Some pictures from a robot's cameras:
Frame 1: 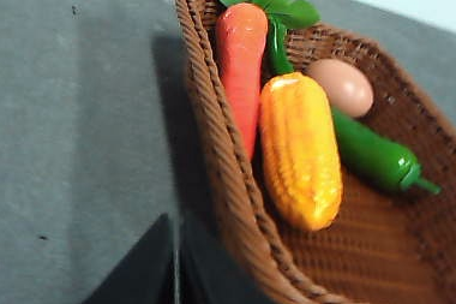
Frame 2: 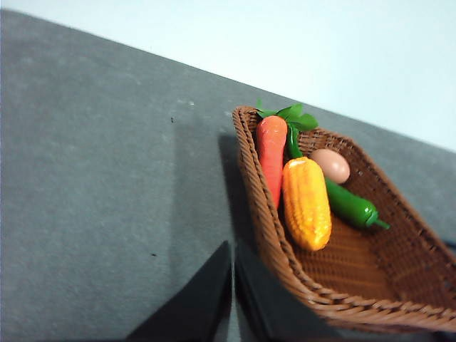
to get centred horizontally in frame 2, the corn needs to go left.
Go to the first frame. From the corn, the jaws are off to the left as seen in the photo.
